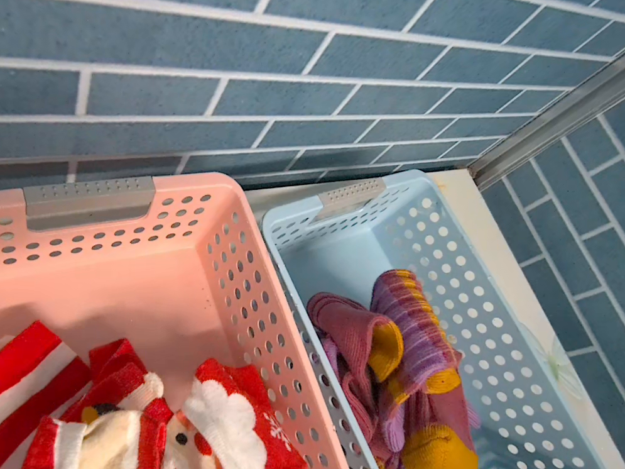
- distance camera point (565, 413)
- 15.7 in
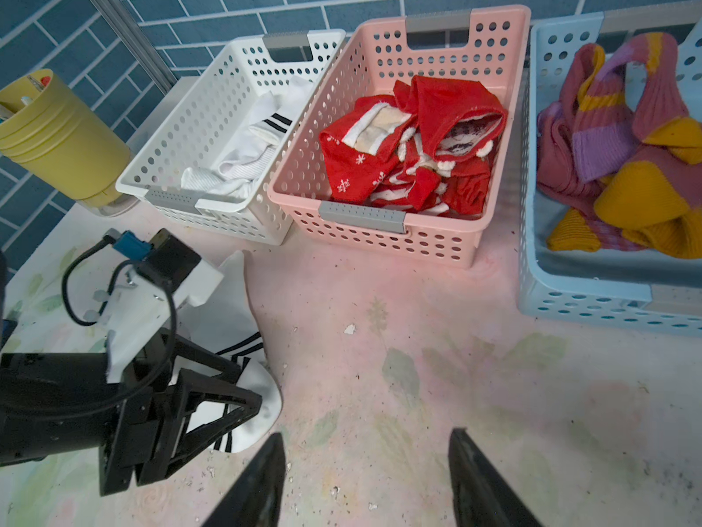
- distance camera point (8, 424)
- 6.1 in
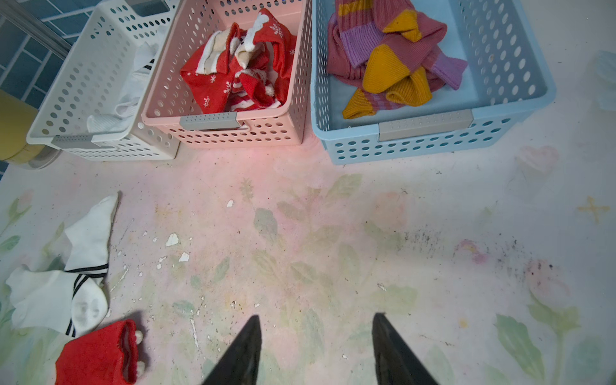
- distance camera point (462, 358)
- 8.3 in
